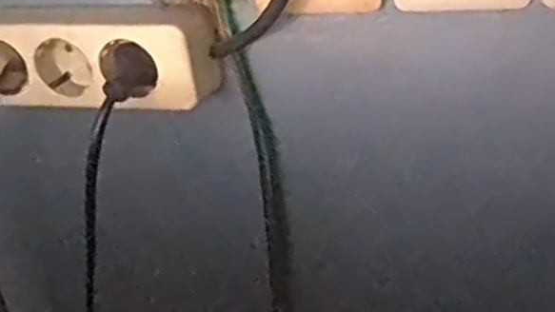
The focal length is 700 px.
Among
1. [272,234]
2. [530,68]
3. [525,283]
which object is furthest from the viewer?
[272,234]

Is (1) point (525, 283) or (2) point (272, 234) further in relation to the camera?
(2) point (272, 234)

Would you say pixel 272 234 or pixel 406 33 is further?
pixel 272 234

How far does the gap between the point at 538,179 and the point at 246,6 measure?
0.22 meters

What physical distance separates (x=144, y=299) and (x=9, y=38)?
19.7 centimetres

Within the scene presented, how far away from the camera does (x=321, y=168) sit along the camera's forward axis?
488 millimetres

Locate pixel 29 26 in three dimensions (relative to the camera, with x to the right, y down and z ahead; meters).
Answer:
(-0.151, -0.082, 0.465)

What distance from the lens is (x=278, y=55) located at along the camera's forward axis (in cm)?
45.5

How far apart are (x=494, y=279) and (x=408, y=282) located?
5.9cm

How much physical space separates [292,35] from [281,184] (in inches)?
4.18

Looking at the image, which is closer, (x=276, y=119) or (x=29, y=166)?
(x=276, y=119)

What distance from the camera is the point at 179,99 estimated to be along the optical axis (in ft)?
1.46

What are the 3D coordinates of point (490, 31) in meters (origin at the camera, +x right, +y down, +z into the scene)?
(0.130, -0.075, 0.413)

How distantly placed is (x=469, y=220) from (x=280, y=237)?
13.2 centimetres

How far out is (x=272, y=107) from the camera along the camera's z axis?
18.64 inches

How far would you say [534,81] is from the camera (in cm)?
41.5

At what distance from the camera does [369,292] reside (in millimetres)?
497

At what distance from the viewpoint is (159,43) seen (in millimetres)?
430

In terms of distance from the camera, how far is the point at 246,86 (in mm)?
469

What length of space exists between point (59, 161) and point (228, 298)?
0.518 ft

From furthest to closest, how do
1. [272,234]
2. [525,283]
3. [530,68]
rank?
1. [272,234]
2. [525,283]
3. [530,68]

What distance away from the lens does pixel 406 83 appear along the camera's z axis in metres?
0.45

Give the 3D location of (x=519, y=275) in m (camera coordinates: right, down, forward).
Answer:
(0.159, 0.080, 0.457)
